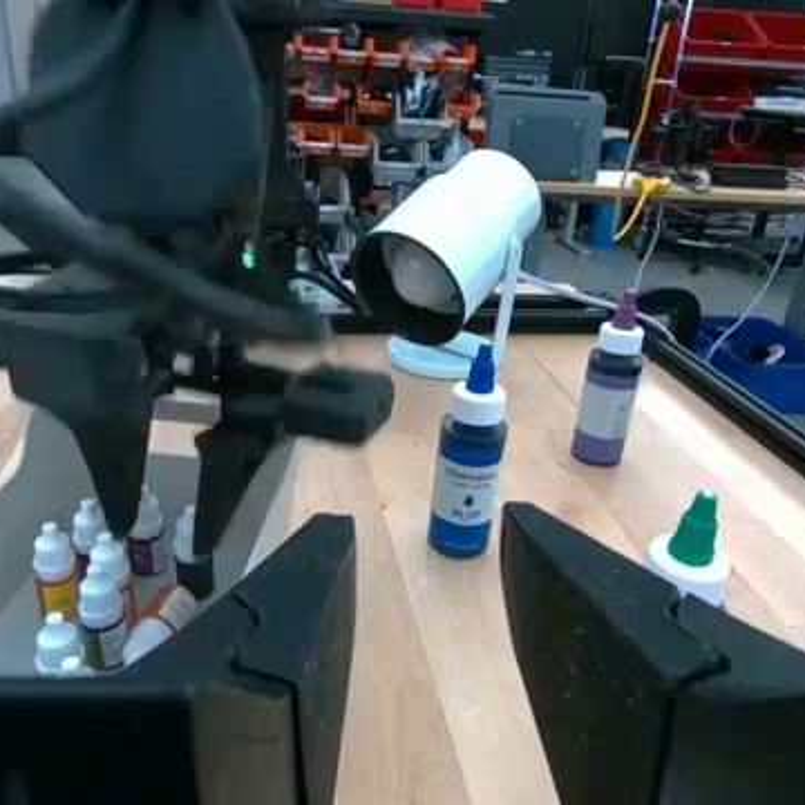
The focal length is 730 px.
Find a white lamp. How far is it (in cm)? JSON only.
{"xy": [441, 249], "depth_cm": 50.8}
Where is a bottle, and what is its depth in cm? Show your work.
Location: (472, 425)
Edge pixels: (438, 446), (503, 454)
Span in pixels = √((503 - 438)² + (454 - 446)²) = 65 px
Real span ≈ 3.2 cm
Depth = focal length · real span / span in pixels = 730 · 3.2 / 65 = 35.9 cm
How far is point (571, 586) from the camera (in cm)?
7.9
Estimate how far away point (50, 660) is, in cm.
28.3
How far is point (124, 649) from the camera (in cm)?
29.4
